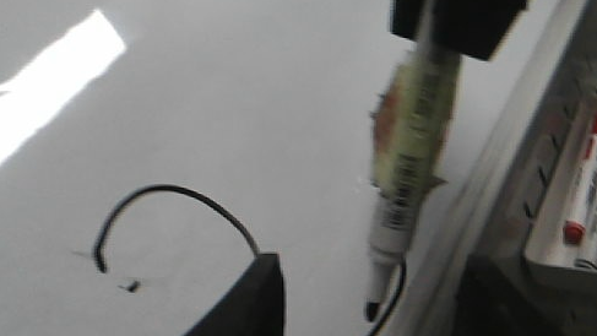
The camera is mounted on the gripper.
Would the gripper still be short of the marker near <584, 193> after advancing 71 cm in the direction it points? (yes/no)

no

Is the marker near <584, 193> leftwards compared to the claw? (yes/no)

no

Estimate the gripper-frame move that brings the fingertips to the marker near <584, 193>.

right by 17.3 cm, down by 14.6 cm, forward by 33.0 cm

